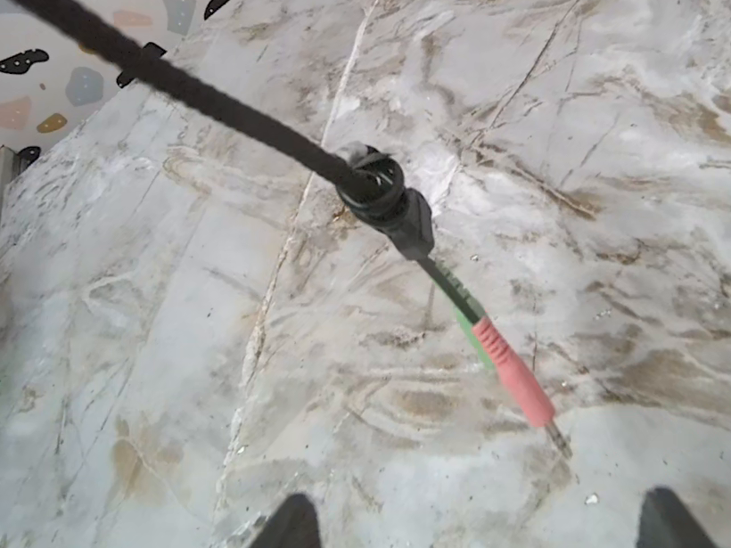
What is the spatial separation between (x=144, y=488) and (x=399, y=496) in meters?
0.13

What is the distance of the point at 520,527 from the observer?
20.1 centimetres

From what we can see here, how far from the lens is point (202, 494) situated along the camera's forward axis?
0.944ft

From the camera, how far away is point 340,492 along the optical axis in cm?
24.8

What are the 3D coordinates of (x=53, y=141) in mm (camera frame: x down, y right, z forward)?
(-131, -307, 664)

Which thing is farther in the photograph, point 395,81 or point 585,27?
point 395,81

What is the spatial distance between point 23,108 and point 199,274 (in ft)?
1.27

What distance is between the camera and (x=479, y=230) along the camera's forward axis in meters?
0.27

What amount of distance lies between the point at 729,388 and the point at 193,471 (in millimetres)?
225

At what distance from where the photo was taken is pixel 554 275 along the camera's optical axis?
23.3 cm

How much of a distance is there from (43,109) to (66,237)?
0.758 ft

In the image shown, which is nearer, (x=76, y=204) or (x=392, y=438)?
(x=392, y=438)

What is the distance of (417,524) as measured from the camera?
223 mm

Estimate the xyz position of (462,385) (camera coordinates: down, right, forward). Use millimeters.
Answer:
(39, 39, 236)

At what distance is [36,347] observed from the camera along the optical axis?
42.5cm

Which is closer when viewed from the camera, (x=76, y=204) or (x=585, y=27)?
(x=585, y=27)

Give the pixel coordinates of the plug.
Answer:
[506,372]

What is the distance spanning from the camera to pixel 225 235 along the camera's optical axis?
37.3 centimetres
